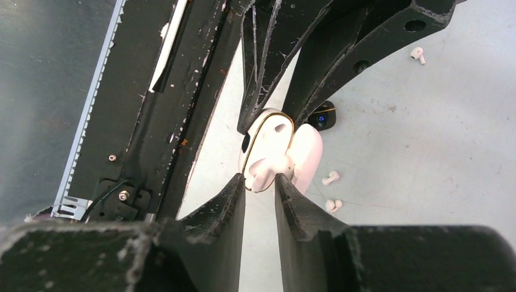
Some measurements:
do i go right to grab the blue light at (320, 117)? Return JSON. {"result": true}
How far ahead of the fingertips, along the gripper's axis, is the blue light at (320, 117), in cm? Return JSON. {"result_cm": 19.4}
